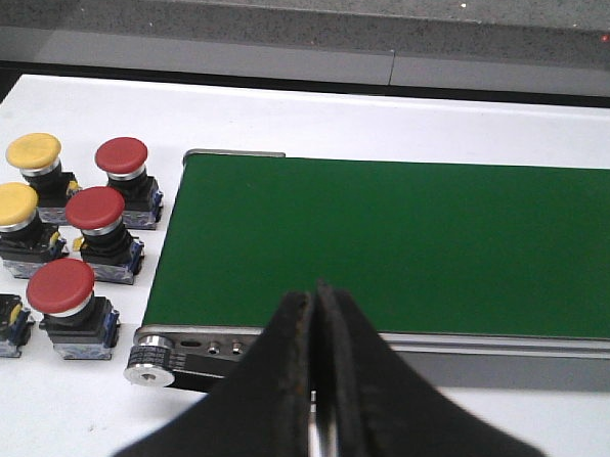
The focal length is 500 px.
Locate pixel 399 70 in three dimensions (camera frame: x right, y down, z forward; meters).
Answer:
(0.103, -0.173, 0.542)

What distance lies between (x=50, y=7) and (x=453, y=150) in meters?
0.43

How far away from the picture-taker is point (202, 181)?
0.37m

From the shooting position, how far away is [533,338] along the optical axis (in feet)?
0.98

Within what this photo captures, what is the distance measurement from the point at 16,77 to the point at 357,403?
62.5 cm

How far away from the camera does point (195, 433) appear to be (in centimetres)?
6.2

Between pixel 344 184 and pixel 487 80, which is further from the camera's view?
pixel 487 80

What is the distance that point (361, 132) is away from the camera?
0.52 meters

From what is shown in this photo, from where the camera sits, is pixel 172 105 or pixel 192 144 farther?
pixel 172 105

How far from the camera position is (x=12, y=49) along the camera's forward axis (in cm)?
55.0

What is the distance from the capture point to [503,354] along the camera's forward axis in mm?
309

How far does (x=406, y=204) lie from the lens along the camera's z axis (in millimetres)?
364

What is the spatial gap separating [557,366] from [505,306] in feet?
0.20

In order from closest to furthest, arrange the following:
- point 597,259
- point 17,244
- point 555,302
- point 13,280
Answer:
point 555,302
point 597,259
point 17,244
point 13,280

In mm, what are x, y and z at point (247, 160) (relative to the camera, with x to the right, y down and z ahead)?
(-45, -53, 386)

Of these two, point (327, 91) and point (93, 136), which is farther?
point (327, 91)

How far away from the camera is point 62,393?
0.34 metres

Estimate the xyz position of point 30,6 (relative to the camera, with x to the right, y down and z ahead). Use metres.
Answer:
(-0.275, -0.222, 0.502)

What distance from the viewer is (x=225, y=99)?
0.54m

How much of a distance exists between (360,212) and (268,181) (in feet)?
0.24

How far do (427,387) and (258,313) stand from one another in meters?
0.23

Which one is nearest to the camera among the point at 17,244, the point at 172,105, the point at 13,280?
the point at 17,244

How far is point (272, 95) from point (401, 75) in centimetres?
14.5
